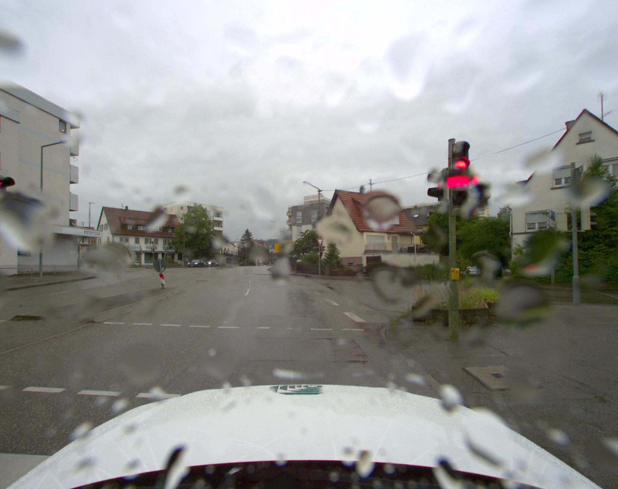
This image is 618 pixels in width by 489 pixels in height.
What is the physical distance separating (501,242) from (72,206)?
3968cm

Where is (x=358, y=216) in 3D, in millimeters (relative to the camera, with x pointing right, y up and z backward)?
(5015, 2793, -34589)

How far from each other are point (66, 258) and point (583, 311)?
121ft

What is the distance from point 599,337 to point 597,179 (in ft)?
63.0

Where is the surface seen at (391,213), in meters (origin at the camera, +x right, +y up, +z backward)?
(8.77, 3.29, -36.29)

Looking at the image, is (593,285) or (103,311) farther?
(593,285)

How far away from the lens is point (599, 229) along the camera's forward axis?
19.8 metres

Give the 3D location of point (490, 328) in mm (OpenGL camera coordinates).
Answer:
(3595, -1654, -6709)

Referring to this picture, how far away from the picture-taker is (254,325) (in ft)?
25.0

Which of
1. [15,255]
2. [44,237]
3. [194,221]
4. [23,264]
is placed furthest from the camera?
[194,221]

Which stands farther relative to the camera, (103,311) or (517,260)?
(517,260)

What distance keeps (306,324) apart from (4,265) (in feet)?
88.8

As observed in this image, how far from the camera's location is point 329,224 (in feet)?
126

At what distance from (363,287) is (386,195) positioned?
81.3 feet

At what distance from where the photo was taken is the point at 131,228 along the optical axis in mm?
70915

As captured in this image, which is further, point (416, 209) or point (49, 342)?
point (416, 209)

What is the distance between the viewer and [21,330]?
255 inches

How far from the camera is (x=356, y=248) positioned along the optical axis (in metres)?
34.0

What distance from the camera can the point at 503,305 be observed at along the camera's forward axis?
26.2 feet

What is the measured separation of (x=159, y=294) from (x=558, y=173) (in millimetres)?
26082

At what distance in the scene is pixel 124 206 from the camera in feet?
243

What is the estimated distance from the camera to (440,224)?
41.1 m

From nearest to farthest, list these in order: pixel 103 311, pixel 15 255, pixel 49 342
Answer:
pixel 49 342 < pixel 103 311 < pixel 15 255
